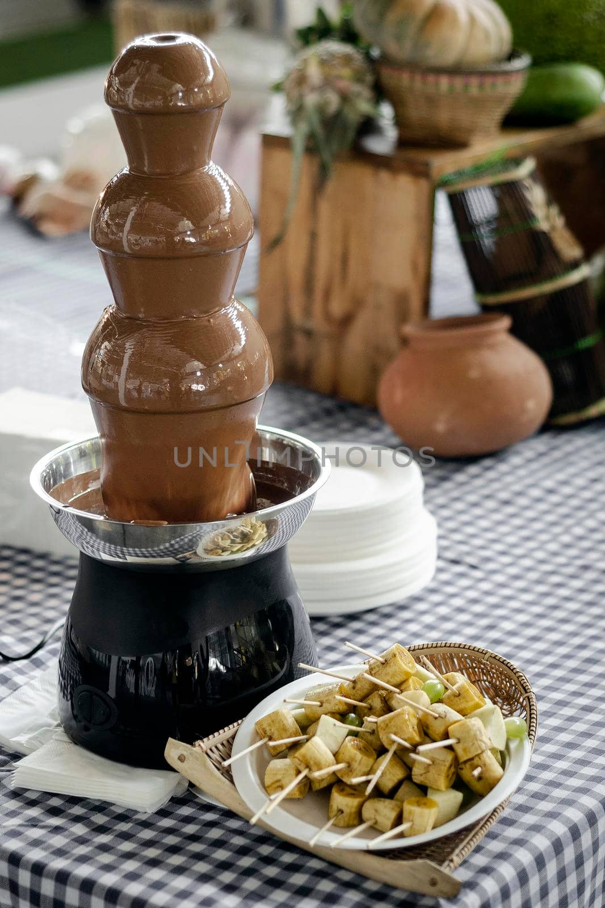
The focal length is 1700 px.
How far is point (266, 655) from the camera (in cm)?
137.8
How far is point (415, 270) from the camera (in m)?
2.240
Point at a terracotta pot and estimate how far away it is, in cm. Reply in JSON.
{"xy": [463, 387], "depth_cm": 210.8}
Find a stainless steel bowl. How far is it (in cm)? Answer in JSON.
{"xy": [188, 535], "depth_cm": 127.8}
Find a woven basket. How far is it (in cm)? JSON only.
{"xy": [400, 861], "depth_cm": 121.7}
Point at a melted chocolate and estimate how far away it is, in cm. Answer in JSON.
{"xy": [175, 299], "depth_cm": 126.8}
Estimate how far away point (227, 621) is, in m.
1.348
